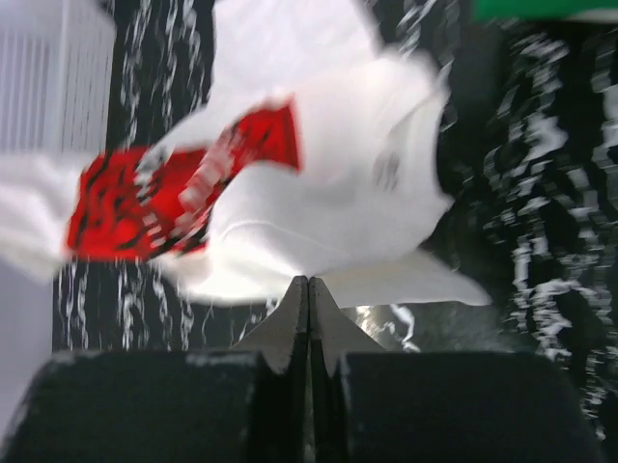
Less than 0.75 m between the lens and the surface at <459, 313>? yes
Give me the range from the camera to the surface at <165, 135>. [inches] 23.0 in
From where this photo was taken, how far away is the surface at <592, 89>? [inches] 12.7 in
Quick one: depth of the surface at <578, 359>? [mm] 326 mm
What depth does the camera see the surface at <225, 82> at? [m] 0.522 m
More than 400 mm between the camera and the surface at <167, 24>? yes
